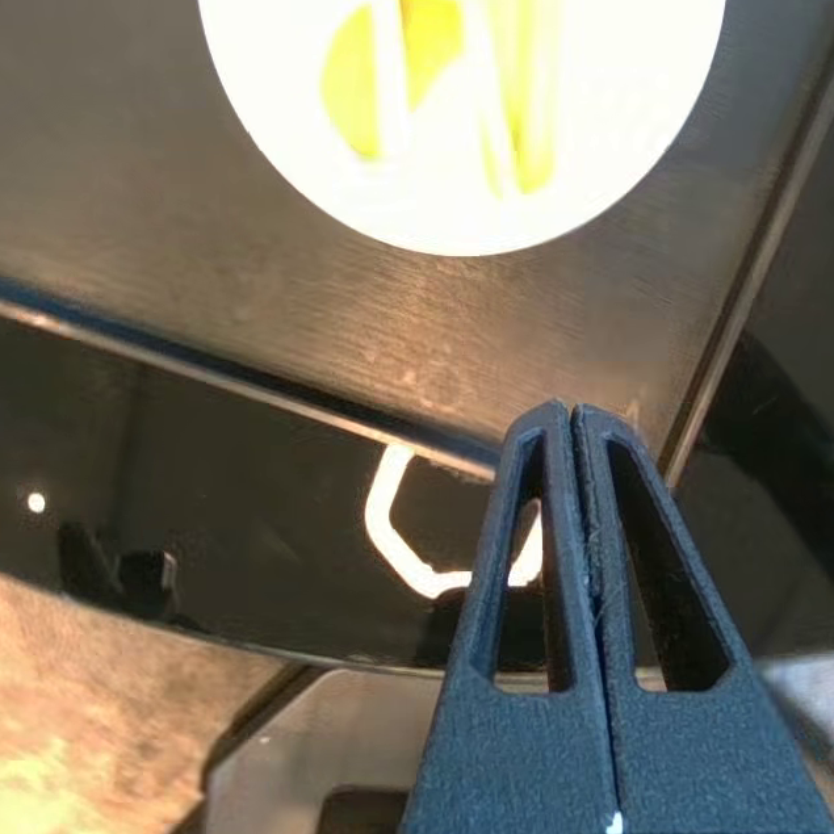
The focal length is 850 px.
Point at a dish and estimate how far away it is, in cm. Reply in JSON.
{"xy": [460, 108], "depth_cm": 23.8}
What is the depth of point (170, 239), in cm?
26.3
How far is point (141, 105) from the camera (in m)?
0.251
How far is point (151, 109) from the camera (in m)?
0.251
